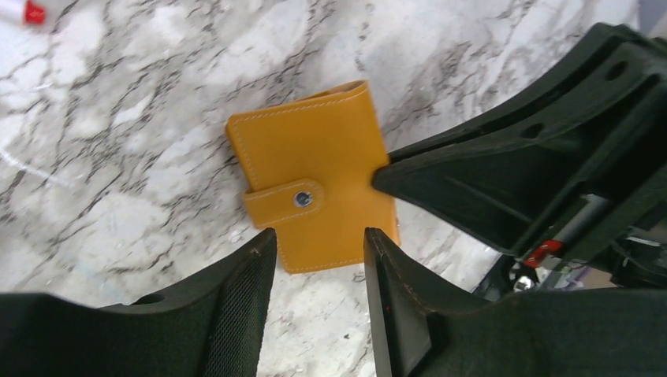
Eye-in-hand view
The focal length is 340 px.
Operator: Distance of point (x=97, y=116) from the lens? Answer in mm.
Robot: 154 millimetres
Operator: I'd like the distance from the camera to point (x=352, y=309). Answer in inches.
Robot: 10.1 inches
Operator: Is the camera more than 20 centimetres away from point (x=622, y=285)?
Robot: Yes
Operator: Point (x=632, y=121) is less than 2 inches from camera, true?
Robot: No
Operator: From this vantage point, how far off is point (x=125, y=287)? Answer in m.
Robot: 0.172 metres
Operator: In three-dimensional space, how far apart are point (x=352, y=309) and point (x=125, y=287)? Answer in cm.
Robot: 15.2 centimetres
